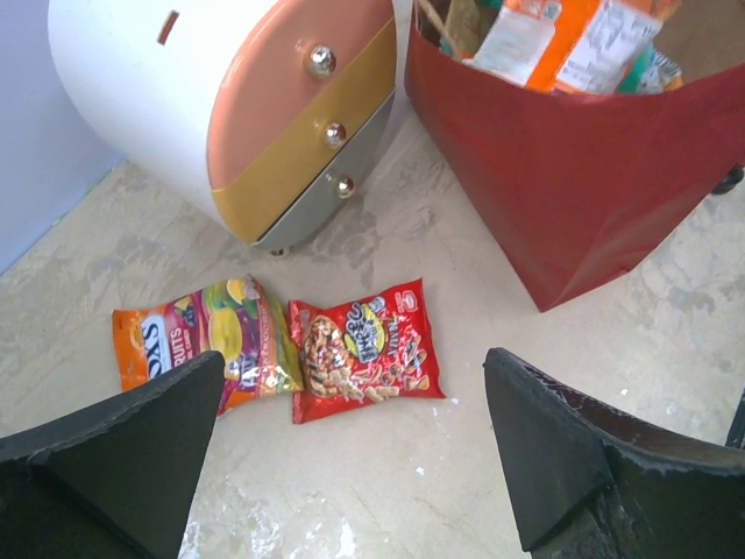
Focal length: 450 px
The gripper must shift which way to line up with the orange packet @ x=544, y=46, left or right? right
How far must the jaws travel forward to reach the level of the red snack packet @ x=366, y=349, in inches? 6.0 in
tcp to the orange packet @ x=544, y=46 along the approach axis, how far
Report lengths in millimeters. 290 mm
